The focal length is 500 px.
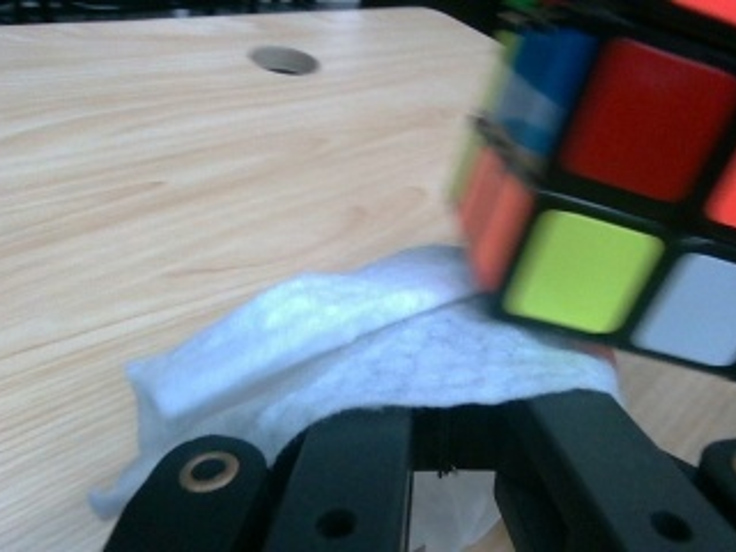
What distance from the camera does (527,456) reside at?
7.8 centimetres

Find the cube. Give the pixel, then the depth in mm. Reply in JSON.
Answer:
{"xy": [681, 185], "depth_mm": 48}

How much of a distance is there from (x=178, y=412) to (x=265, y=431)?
0.076 feet

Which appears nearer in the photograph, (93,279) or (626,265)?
(626,265)

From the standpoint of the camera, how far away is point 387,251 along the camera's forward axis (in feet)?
0.762

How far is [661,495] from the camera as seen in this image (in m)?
0.057

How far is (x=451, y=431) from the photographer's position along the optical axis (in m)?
0.089

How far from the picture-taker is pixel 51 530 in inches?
5.08

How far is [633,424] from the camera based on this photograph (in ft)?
0.231

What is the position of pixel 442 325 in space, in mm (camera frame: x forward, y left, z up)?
(86, -13, -9)

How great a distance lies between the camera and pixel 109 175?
234 millimetres

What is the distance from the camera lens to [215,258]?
0.685 feet

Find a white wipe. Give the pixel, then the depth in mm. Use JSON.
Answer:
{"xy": [359, 334], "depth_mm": 87}

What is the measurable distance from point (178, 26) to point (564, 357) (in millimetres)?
394

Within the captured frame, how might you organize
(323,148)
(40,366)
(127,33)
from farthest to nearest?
(127,33) → (323,148) → (40,366)

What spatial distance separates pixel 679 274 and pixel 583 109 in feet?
0.071

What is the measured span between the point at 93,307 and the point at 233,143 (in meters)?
0.127

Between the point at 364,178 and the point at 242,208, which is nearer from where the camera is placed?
the point at 242,208

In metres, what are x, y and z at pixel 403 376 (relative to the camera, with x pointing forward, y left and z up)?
(0.080, -0.006, -0.016)
